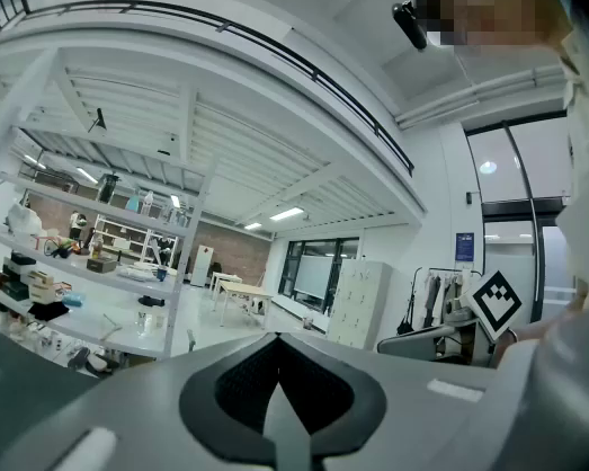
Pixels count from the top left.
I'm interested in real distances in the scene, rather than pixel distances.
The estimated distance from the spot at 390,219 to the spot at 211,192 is 14 ft.
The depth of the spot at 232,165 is 9 ft.
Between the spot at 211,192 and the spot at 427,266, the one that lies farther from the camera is the spot at 211,192.
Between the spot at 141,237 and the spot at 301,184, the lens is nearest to the spot at 301,184.
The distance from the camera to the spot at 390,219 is 11 ft.
